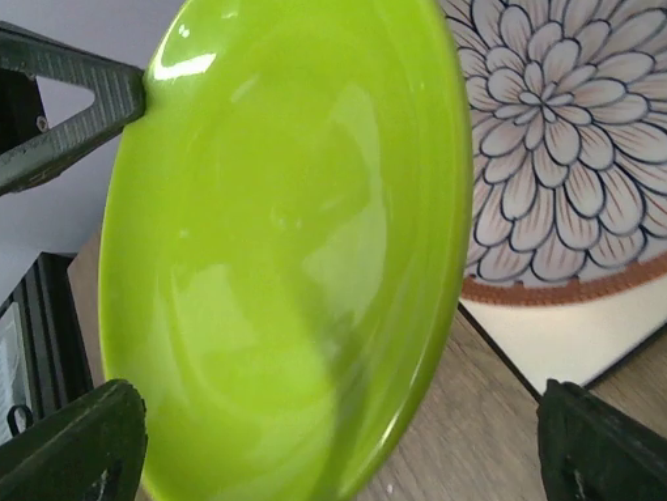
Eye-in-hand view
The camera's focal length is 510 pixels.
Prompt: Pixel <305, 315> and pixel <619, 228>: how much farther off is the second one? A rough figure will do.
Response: roughly 0.07 m

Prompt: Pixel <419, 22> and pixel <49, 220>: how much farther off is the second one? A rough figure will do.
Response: roughly 0.50 m

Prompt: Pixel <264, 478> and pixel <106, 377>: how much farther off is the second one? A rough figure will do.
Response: roughly 0.05 m

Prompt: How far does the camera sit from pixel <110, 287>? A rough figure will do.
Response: roughly 0.18 m

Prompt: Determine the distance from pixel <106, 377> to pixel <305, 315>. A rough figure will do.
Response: roughly 0.08 m

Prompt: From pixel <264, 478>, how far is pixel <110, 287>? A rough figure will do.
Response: roughly 0.09 m

